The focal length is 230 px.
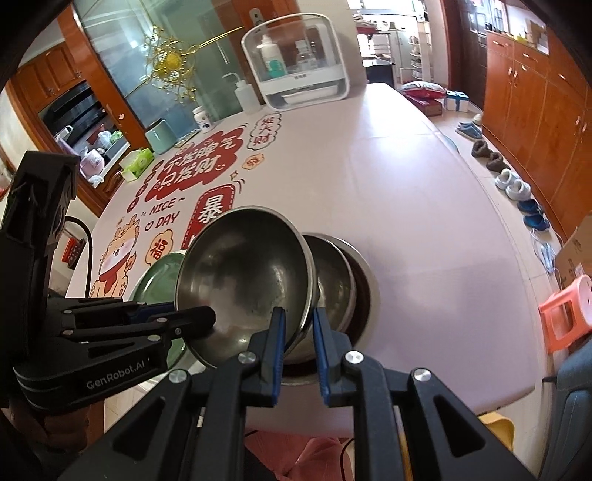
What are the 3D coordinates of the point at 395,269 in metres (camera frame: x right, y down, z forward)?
(0.113, 0.017, 0.242)

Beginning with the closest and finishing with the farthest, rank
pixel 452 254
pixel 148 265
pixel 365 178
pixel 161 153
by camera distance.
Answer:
pixel 452 254
pixel 365 178
pixel 148 265
pixel 161 153

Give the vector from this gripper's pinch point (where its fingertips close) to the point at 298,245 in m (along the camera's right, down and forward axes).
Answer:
(0.000, -0.042, 0.005)

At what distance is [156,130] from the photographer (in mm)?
655

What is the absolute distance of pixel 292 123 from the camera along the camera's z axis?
512mm

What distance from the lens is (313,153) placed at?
0.41 m

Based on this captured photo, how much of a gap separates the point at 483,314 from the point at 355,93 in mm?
669

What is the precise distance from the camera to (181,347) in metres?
0.21

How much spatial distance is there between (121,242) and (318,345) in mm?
610

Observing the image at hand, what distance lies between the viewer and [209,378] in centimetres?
7.1

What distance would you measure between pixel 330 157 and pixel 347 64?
45.1 cm

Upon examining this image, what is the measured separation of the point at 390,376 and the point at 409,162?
363mm

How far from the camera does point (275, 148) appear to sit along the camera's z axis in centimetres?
45.8

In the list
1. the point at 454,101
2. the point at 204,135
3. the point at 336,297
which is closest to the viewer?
the point at 336,297

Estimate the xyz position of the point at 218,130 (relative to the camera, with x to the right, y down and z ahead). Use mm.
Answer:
(-264, -423, 650)

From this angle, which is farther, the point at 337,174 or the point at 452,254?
the point at 337,174

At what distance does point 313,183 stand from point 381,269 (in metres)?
0.19

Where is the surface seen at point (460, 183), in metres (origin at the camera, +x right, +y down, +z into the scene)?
(0.259, -0.113, 0.275)

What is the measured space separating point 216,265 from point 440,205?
292 millimetres

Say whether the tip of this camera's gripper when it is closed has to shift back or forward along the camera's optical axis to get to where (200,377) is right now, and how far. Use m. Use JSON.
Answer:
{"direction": "back", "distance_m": 0.059}

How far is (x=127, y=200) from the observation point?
60.9 cm

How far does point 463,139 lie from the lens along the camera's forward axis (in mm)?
1351

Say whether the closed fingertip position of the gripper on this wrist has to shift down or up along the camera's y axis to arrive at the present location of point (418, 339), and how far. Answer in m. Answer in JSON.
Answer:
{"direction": "down", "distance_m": 0.049}

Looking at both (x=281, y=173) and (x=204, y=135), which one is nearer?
(x=281, y=173)

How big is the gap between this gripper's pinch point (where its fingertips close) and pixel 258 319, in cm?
4.4

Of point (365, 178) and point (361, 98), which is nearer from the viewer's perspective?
point (365, 178)

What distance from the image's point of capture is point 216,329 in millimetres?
156
